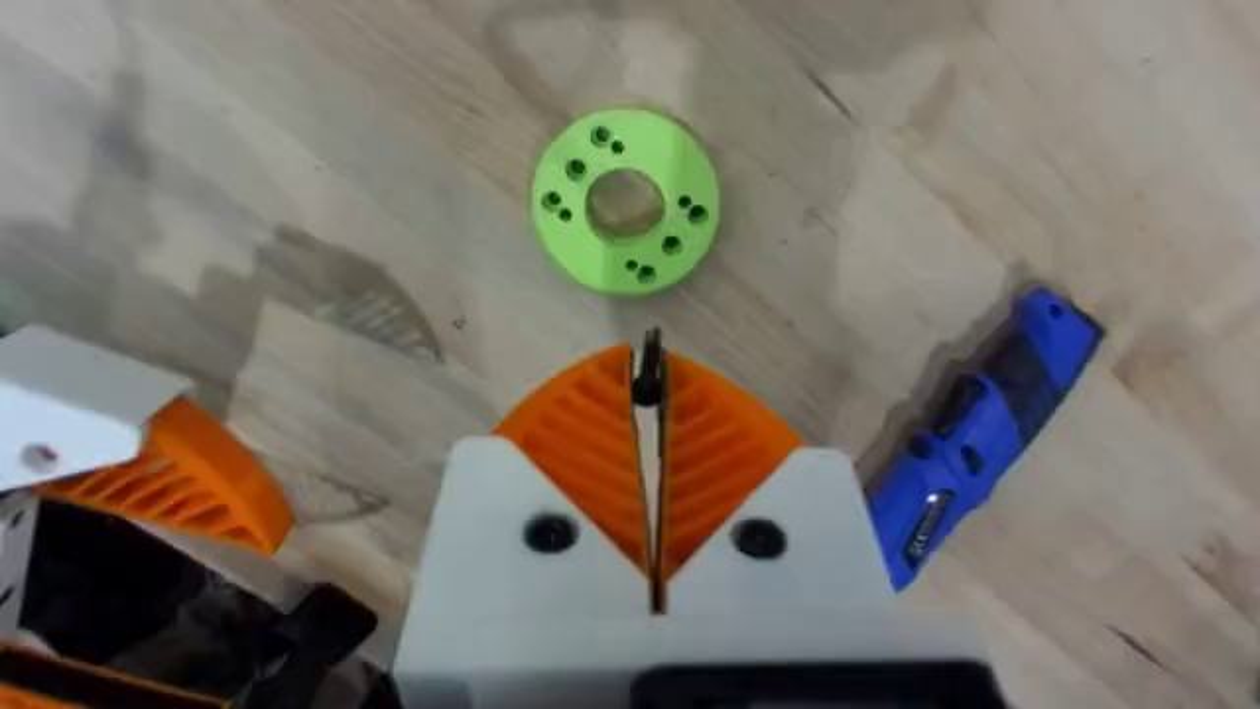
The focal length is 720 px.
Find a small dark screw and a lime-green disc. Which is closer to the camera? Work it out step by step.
Small dark screw: at (758, 534), depth ~ 13.6 cm
Lime-green disc: at (623, 138), depth ~ 32.4 cm
Compare the depths: 13.6 < 32.4
Closer to the camera: small dark screw
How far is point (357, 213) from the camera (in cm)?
35.9
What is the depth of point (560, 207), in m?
0.339
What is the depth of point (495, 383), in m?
0.396
